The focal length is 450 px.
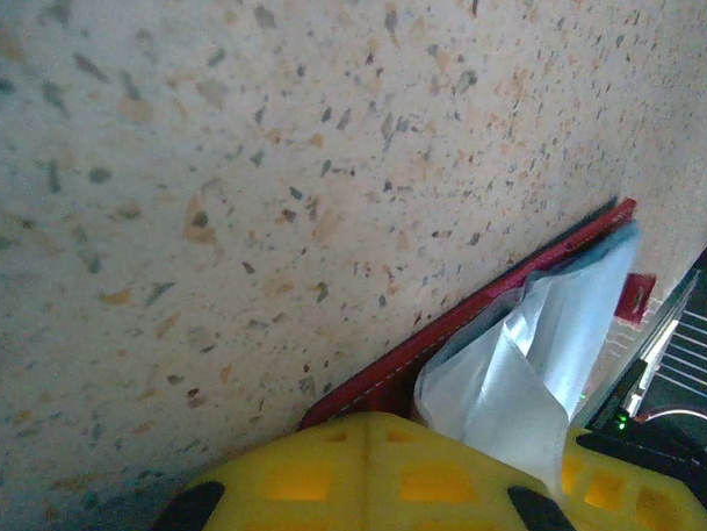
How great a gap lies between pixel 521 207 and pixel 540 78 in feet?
0.10

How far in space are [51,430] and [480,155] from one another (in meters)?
0.08

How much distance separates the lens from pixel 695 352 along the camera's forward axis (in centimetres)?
60.1

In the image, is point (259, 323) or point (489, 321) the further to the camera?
point (489, 321)

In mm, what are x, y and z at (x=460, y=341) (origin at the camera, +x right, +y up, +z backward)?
(24, -17, -103)

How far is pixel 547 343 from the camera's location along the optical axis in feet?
0.44

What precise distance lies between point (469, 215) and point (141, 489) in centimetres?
7.7

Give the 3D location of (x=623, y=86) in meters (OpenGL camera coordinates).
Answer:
(0.081, 0.054, -0.134)

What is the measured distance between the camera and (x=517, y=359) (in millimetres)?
106

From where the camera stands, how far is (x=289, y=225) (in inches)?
2.48

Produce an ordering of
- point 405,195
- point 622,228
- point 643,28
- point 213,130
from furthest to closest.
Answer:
point 622,228 → point 643,28 → point 405,195 → point 213,130

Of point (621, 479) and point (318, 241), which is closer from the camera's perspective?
point (318, 241)

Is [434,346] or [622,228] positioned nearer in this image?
[434,346]

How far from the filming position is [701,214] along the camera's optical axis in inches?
14.76

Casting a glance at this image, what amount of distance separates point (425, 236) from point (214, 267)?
4.5cm

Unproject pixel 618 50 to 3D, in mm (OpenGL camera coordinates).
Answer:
(72, 58, -121)

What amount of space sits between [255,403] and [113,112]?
0.05m

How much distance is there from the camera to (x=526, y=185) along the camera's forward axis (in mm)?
112

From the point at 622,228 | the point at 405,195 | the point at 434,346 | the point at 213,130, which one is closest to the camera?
the point at 213,130

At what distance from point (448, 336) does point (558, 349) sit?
0.05 m

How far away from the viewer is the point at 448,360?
0.324ft

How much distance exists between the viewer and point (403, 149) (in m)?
0.07

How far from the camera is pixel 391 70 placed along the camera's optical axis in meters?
0.07
